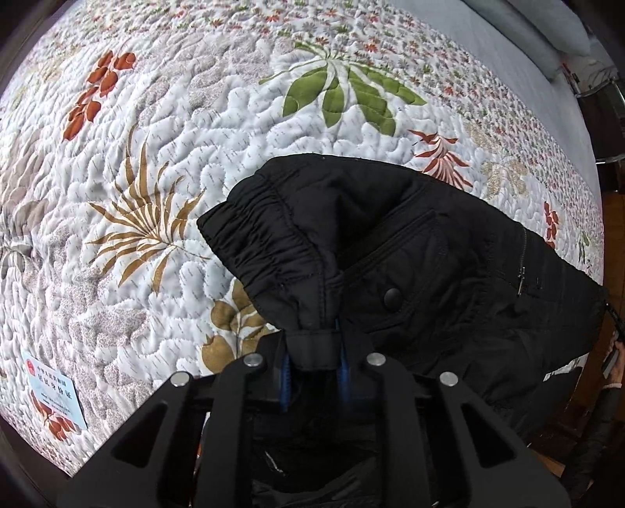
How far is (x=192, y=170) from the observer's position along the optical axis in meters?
0.13

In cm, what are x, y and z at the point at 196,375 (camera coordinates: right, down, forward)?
(-7.1, 7.2, 12.0)

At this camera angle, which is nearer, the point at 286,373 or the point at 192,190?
the point at 286,373

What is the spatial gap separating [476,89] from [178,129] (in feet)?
1.11

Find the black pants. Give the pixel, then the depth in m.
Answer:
(391, 250), 0.139 m

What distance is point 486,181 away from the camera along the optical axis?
0.640 feet

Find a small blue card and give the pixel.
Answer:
(55, 395)

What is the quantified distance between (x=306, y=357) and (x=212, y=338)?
0.218 feet

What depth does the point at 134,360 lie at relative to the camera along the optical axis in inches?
4.27

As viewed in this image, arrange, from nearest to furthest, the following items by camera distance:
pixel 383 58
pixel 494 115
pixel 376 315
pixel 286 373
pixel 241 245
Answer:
pixel 286 373, pixel 241 245, pixel 376 315, pixel 383 58, pixel 494 115

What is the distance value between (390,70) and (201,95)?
165 millimetres

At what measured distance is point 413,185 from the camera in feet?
0.48

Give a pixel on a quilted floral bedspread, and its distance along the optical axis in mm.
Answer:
(195,129), 125 mm

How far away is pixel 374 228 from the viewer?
0.14 metres

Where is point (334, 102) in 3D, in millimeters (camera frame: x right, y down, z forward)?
(14, -112, 149)

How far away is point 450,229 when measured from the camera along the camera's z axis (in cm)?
14.9

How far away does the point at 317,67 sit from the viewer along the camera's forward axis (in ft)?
0.48

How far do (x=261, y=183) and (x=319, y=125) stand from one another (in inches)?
2.59

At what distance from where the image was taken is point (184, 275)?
12.3cm
